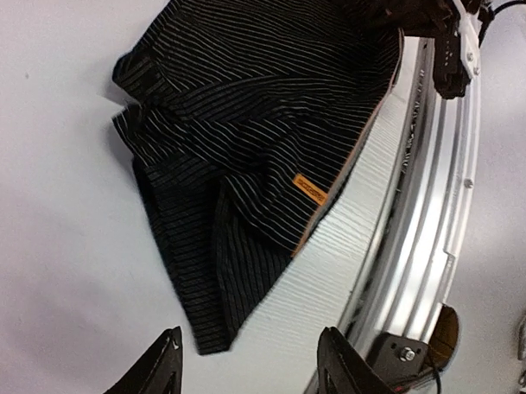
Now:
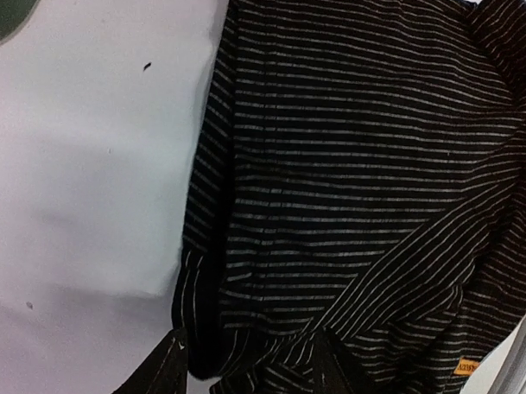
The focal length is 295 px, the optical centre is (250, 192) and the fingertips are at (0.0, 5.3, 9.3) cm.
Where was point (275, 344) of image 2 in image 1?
[162, 82]
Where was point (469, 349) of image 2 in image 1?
[306, 170]
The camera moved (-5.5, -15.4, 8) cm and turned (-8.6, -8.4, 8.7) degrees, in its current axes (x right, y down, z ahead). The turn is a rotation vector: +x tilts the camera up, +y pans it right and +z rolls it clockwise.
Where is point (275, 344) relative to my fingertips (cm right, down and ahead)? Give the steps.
Same point in image 1: (162, 82)
Lens distortion: too large to triangulate
Estimated depth ≈ 11.1 cm
Right of the camera ≈ 1.0 cm
Down from the camera ≈ 6.3 cm
From the fingertips = (right, down, depth) − fingertips = (1.0, 6.3, 11.1) − (0.0, 5.3, 9.3) = (1.0, 1.0, 1.8) cm
Between the fingers? maybe
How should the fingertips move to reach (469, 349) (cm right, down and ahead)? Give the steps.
Same point in image 1: (306, 170)
Lens distortion: too large to triangulate
Estimated depth ≈ 12.1 cm
Right of the camera ≈ 12.7 cm
Down from the camera ≈ 9.1 cm
From the fingertips = (right, down, depth) − fingertips = (12.7, 9.1, 12.1) − (0.0, 5.3, 9.3) = (12.7, 3.8, 2.8) cm
Between the fingers? no
